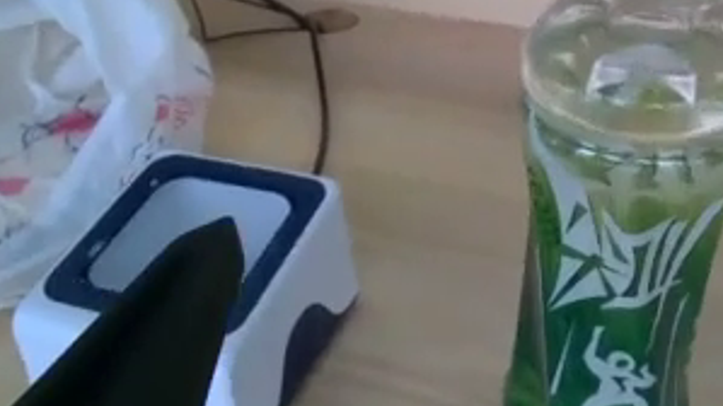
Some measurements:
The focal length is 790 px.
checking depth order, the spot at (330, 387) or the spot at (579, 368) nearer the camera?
the spot at (579, 368)
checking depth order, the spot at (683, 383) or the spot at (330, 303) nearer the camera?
the spot at (683, 383)
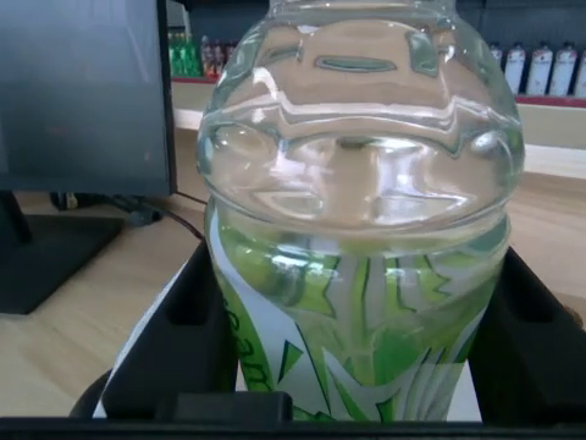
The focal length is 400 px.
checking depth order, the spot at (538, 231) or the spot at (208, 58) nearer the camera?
the spot at (538, 231)
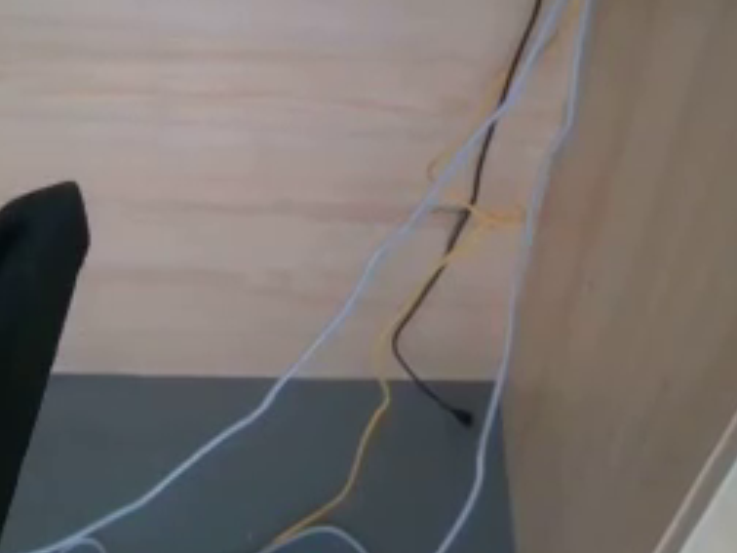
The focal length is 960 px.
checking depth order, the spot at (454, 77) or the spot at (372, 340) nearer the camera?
the spot at (454, 77)
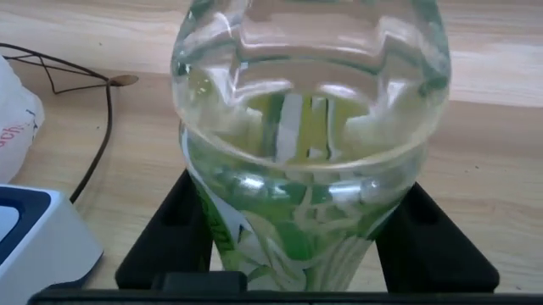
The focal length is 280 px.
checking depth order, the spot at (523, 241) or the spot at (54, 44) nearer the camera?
the spot at (523, 241)
